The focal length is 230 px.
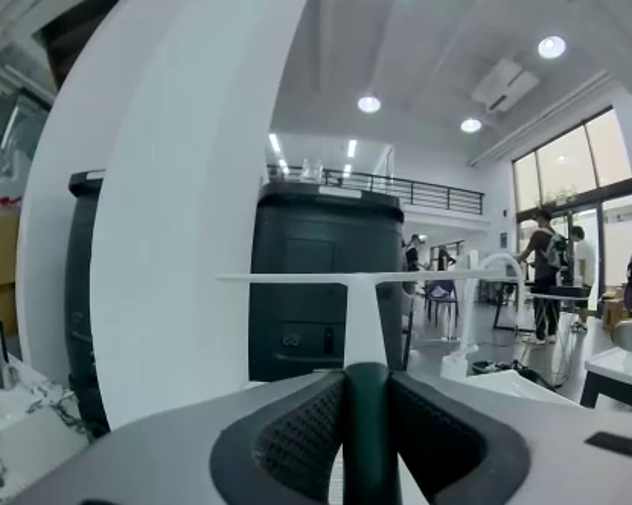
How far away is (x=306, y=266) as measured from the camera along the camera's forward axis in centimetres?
70.3

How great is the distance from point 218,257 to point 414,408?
37.3cm

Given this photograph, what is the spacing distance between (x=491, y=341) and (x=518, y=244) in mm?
4482

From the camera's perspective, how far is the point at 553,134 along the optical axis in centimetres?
333.0

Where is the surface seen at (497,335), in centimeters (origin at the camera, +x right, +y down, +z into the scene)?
(227.0, 107.9, 225.5)

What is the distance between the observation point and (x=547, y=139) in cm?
355.0

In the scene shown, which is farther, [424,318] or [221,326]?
[424,318]

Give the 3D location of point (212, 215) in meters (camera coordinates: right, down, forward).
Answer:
(-0.161, -0.057, 0.352)

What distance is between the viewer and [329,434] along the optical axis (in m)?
0.084

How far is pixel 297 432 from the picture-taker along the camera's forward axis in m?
0.069

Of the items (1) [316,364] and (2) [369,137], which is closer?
(1) [316,364]

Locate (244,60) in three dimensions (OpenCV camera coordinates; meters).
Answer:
(-0.140, -0.336, 0.342)

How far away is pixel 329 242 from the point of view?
71.1 centimetres

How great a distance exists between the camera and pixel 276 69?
52.1 centimetres

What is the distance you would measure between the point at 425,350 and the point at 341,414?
2.403 m

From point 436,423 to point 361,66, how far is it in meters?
5.918

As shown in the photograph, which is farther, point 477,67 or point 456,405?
point 477,67

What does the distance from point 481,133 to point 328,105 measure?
4.309 meters

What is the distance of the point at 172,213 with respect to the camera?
30.9cm

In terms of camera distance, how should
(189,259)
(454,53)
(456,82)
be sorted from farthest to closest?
(456,82), (454,53), (189,259)

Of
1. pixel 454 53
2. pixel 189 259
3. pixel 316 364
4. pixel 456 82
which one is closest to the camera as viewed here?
pixel 189 259

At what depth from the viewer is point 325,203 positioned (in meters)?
0.705

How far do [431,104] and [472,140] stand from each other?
71.88 inches
